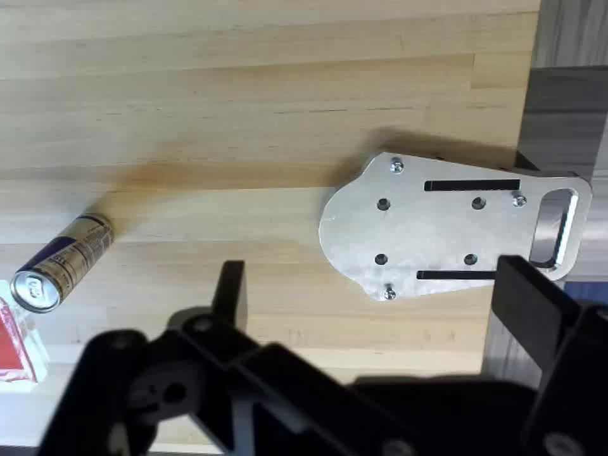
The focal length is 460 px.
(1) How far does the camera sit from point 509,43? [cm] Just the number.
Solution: 45.0
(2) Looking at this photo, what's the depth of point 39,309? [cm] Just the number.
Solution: 45.6
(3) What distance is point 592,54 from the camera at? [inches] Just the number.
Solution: 46.3
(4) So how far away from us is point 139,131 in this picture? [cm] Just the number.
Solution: 50.5
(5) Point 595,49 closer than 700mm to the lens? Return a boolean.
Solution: false
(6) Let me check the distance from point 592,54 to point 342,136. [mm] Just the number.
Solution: 1006
